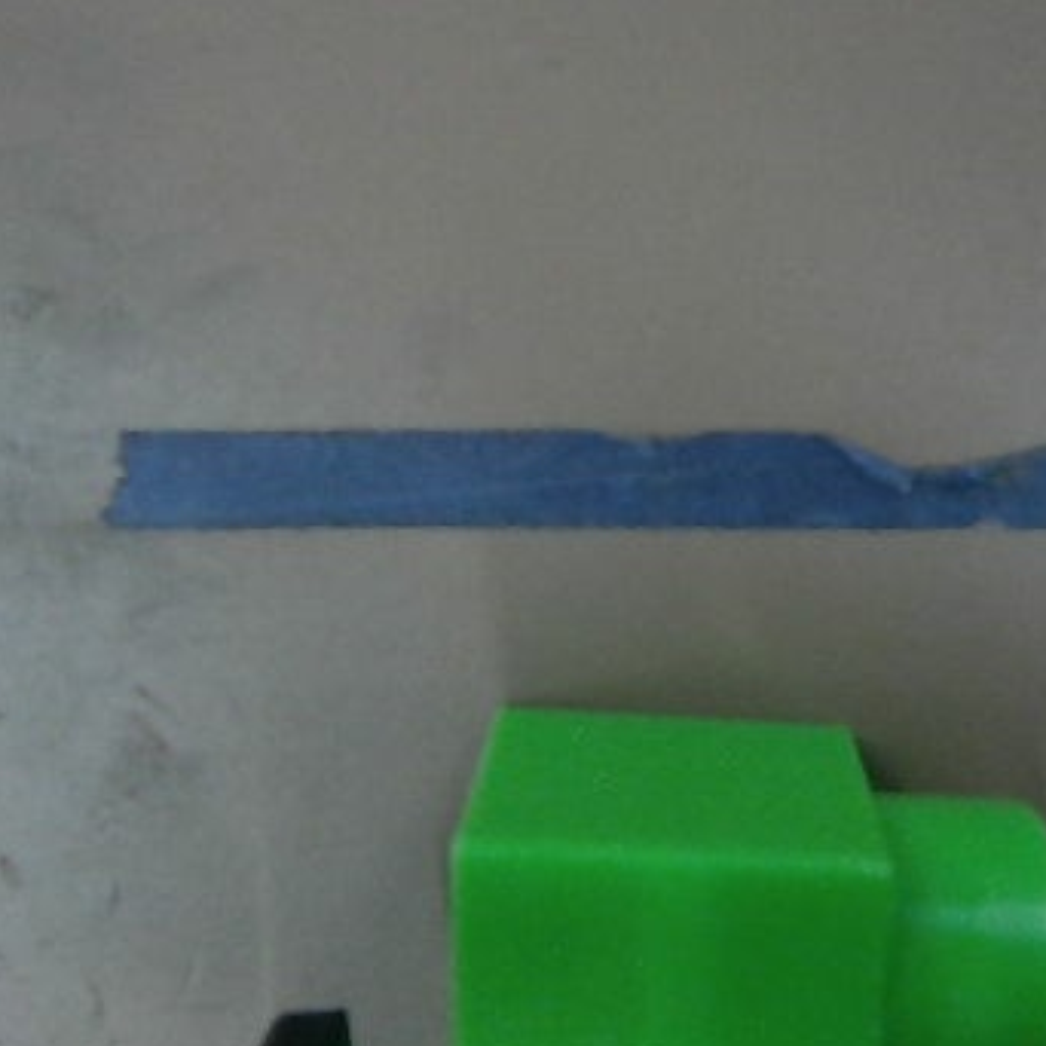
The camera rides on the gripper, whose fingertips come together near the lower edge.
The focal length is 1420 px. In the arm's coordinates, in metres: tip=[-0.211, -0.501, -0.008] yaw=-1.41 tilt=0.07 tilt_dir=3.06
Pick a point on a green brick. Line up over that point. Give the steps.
Green brick: at (698, 989)
Where the gripper would land: (777, 1038)
Error right in the picture ≈ -0.008 m
Error up in the picture ≈ 0.025 m
Picture right, in the arm's axes = (cos(yaw), sin(yaw)) = (cos(-1.41), sin(-1.41)) = (0.160, -0.987)
Picture up, in the arm's axes = (-sin(yaw), cos(yaw)) = (0.987, 0.160)
Move = error right * picture right + error up * picture up = -0.008 * (0.160, -0.987) + 0.025 * (0.987, 0.160) = (0.023, 0.012) m
New position = tip + move = (-0.211, -0.501) + (0.023, 0.012) = (-0.188, -0.489) m
Distance to move = sqrt(0.023^2 + 0.012^2) = 0.026 m
Lined up already (within 0.02 m)? 0.026 >= 0.02, so no
